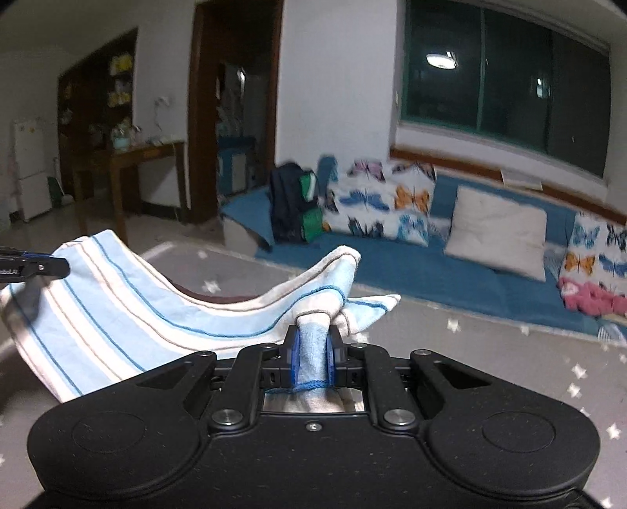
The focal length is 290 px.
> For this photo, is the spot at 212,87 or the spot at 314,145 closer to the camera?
spot at 314,145
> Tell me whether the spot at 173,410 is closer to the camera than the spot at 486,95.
yes
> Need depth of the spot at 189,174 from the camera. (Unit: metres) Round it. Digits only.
2.4
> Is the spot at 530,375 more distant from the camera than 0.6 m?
no
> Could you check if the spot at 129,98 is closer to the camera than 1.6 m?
no
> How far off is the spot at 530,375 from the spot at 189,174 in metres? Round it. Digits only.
2.7
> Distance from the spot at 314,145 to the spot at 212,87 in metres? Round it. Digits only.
1.2
